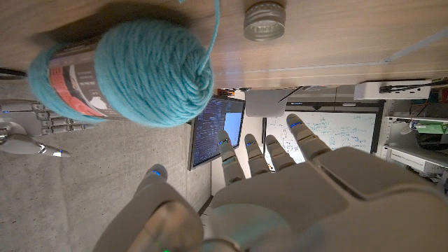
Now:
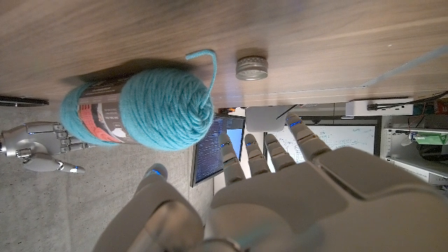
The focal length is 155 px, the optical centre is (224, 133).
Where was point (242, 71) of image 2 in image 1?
[253, 23]
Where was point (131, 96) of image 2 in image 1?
[108, 53]
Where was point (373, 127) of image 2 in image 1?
[374, 115]
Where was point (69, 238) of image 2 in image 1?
[66, 218]
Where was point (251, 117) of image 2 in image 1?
[251, 101]
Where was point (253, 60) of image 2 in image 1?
[268, 7]
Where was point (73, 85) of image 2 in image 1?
[44, 47]
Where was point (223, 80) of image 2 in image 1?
[224, 46]
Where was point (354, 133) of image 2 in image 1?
[354, 120]
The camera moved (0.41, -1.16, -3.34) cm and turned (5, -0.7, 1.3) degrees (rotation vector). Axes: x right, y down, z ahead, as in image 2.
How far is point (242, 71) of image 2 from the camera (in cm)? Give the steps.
In image 1: (253, 23)
Lens distortion: small, but non-square pixels can throw off triangulation
Depth ≈ 17.3 cm
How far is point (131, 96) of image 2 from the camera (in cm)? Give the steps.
In image 1: (108, 53)
Lens distortion: small, but non-square pixels can throw off triangulation
Depth ≈ 17.3 cm
